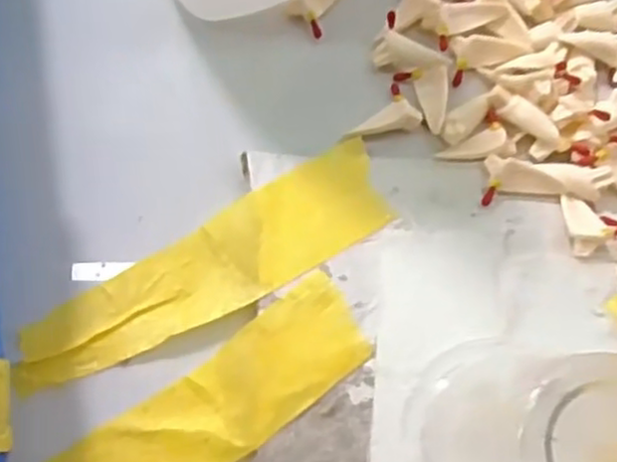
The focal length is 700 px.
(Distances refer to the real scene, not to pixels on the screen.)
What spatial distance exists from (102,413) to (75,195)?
1.85 inches

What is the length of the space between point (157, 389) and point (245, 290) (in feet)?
0.088

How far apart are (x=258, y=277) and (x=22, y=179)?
0.179 feet

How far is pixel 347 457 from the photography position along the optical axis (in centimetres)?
13.6

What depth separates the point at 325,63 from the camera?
0.530 ft

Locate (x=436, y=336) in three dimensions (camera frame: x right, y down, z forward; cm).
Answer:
(2.4, 2.1, 14.2)

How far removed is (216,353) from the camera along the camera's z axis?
0.138 metres

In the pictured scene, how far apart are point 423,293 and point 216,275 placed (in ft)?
0.134

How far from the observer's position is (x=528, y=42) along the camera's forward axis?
0.542 ft

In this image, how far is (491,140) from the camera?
15.8 centimetres

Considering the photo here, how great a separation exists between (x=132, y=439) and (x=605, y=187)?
10.8 cm

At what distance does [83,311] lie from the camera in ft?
0.451

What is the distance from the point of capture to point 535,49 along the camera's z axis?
0.165 meters

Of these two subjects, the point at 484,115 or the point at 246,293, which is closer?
the point at 246,293

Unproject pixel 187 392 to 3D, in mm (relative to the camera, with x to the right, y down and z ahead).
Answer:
(-24, 33, 136)

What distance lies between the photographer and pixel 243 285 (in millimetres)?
141

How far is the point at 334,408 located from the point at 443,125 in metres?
0.063

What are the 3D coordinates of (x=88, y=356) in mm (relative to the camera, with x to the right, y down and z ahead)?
(-45, 26, 136)

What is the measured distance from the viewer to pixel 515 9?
16.6 centimetres

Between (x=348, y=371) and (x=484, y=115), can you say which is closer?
(x=348, y=371)
